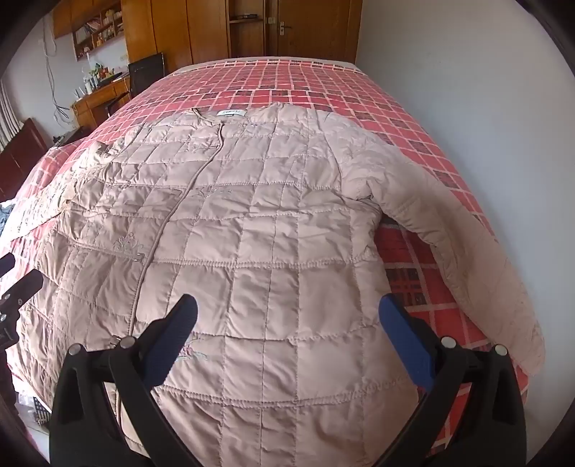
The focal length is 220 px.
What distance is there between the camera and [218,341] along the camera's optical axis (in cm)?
15.0

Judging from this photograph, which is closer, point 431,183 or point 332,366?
point 332,366

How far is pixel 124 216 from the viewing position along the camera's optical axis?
220 millimetres

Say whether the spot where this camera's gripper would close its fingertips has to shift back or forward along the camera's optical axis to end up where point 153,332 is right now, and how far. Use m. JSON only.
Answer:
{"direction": "back", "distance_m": 0.063}

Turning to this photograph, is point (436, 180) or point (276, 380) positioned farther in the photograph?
point (436, 180)

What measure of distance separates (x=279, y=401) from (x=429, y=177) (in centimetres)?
34.1

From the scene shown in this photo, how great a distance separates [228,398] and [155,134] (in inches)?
17.33

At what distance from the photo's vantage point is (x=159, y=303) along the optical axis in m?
0.16

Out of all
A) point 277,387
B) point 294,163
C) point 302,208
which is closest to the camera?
point 277,387

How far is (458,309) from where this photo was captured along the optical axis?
18.2 centimetres

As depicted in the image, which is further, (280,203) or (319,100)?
(319,100)

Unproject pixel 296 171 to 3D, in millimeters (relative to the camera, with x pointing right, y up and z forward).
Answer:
(9, 80, 269)

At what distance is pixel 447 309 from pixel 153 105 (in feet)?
2.65

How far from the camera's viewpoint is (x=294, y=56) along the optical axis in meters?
2.02

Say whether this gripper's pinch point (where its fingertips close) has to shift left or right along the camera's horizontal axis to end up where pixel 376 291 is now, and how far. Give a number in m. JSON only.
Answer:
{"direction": "right", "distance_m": 0.069}

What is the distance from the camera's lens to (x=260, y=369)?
0.457ft

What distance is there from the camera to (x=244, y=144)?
0.31m

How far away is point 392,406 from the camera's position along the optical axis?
0.12 metres

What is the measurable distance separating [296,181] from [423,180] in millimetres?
190

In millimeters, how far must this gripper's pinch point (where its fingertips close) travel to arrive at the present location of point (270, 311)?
43

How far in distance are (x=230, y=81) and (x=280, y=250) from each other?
0.66 meters

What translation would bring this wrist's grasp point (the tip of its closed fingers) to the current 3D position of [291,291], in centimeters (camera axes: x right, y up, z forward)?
(0.0, -0.8, 4.2)

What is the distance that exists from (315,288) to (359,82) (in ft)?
2.66

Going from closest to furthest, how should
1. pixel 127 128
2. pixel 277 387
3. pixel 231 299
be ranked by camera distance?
pixel 277 387
pixel 231 299
pixel 127 128

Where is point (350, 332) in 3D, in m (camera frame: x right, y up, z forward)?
(0.046, -0.073, 0.149)

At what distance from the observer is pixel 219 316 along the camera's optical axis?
160 millimetres

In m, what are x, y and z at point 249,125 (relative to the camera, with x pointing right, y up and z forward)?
(-0.070, 0.193, 0.352)
